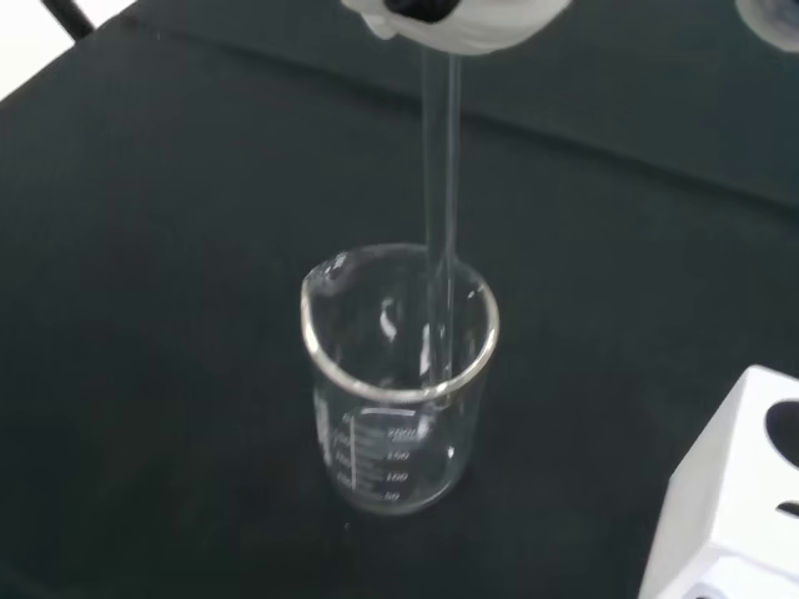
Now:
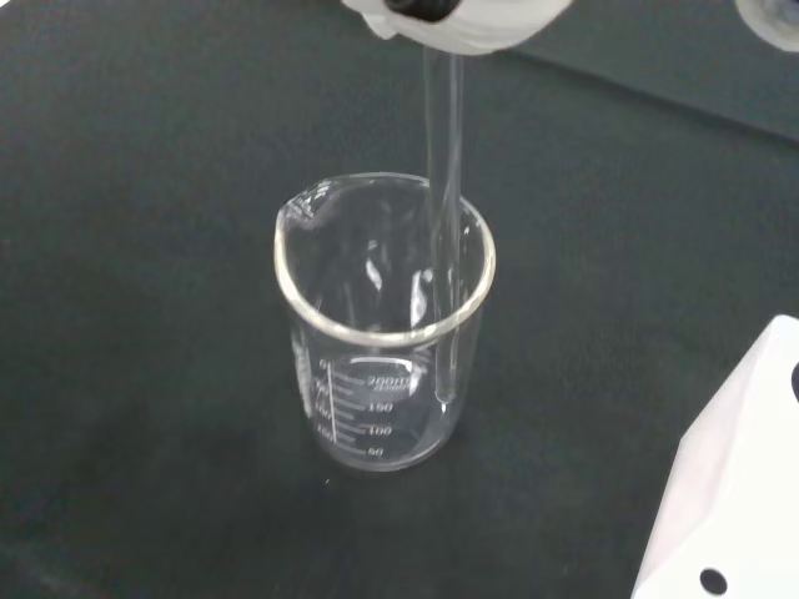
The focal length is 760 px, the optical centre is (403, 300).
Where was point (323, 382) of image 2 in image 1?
[345, 434]
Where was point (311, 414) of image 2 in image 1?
[331, 463]
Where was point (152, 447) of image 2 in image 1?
[185, 496]
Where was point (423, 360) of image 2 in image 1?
[433, 410]
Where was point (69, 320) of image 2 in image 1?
[105, 380]
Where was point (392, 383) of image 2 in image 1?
[409, 434]
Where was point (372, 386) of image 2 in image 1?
[391, 437]
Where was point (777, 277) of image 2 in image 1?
[753, 328]
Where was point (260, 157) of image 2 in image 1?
[276, 226]
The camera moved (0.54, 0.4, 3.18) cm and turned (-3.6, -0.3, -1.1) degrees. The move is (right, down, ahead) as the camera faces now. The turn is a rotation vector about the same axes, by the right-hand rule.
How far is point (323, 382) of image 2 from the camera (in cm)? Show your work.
Match in image 1: (345, 434)
Lens distortion: small
Without the rotation = (345, 434) rotated by (3.6, 0.3, 1.1) degrees = (347, 384)
Disparity in x = 347 - 323 = 24 px
Pixels from centre = 347 - 403 = -56 px
Depth = (focal length · move right - pixels from centre · move ahead) / disparity = (760 · 0.54 - (-56) · 3.18) / 24 = (410.4 - (-178.08)) / 24 = 588.48 / 24 = 24.5 cm
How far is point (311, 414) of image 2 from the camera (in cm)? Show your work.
Match in image 1: (331, 463)
Lens distortion: small
Without the rotation = (331, 463) rotated by (3.6, 0.3, 1.1) degrees = (333, 412)
Disparity in x = 333 - 311 = 22 px
Pixels from centre = 333 - 403 = -70 px
Depth = (focal length · move right - pixels from centre · move ahead) / disparity = (760 · 0.54 - (-70) · 3.18) / 22 = (410.4 - (-222.6)) / 22 = 633 / 22 = 28.8 cm
